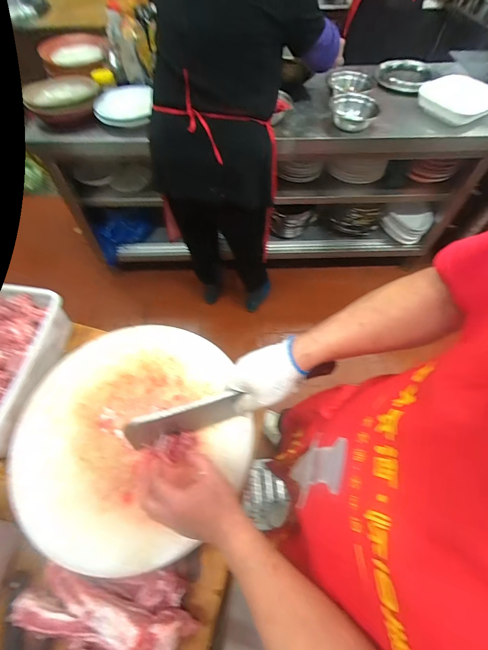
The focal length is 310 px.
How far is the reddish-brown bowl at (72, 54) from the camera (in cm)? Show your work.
Edges: (38, 54), (107, 53)
True size ≈ 30.5 cm
Size in the image = √((107 − 38)² + (54 − 53)²) = 69 px
Depth = focal length × true size / size in the image = 310 × 30.5 / 69 = 137.0 cm
